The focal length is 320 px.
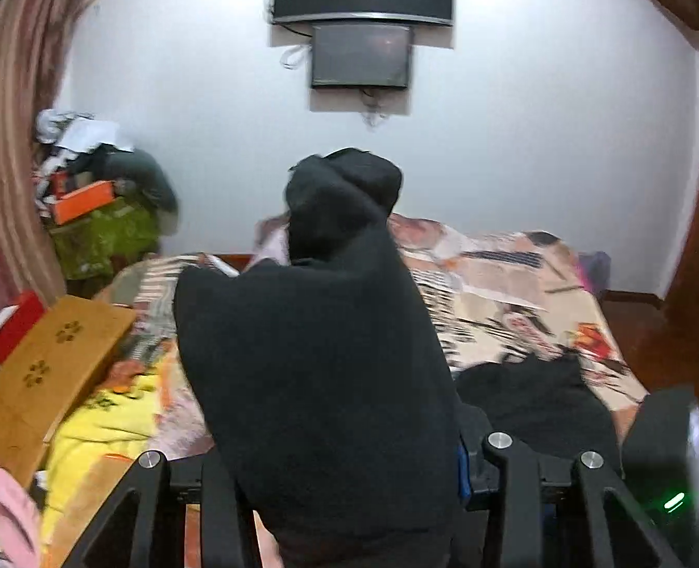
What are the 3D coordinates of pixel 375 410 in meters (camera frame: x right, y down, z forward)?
(0.006, 0.030, 0.071)

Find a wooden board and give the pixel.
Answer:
(44, 369)

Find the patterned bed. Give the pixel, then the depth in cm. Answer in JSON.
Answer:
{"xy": [516, 297], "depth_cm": 55.5}

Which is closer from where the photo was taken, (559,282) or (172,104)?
(559,282)

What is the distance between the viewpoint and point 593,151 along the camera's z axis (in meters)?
1.095

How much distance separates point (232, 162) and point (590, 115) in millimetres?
1675

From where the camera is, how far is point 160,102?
1139 millimetres

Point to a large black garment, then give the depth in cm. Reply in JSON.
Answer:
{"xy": [319, 359], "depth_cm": 6.9}

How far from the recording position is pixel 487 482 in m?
0.065

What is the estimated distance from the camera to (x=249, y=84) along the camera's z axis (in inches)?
44.15

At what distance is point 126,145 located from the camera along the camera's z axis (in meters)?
1.046

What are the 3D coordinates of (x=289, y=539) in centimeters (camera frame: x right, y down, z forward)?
(-1.8, 7.0, 6.6)

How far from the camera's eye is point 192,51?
40.47 inches

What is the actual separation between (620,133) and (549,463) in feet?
5.852

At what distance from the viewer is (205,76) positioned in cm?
109.4

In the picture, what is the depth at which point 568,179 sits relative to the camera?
1.193 metres

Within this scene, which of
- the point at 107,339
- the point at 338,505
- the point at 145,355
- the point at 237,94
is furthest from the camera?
the point at 237,94

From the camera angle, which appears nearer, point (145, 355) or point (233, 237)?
point (145, 355)

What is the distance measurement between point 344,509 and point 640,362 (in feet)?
5.620

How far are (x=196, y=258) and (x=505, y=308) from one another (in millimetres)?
804
